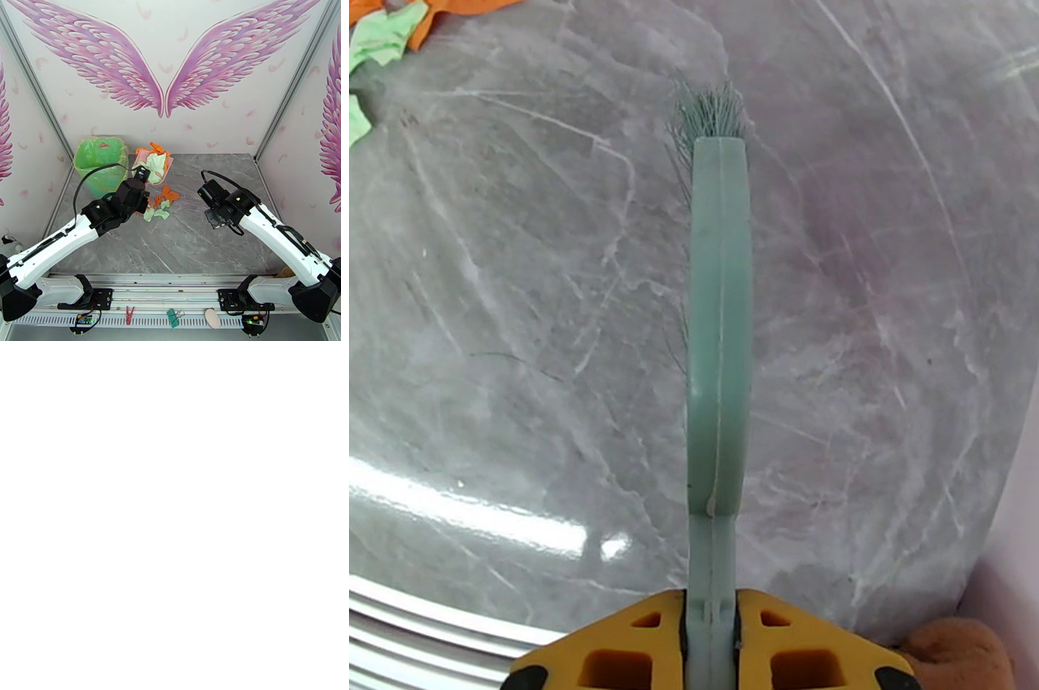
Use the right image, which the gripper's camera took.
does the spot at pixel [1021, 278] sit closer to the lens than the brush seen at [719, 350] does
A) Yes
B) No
B

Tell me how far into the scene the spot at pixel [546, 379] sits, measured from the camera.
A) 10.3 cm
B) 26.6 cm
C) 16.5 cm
B

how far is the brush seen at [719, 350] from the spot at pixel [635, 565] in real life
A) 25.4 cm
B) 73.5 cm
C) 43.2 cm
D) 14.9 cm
A

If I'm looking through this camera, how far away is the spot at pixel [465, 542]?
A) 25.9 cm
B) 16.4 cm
A

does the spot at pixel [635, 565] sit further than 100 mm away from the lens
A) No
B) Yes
B

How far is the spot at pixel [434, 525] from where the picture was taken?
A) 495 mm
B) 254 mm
B

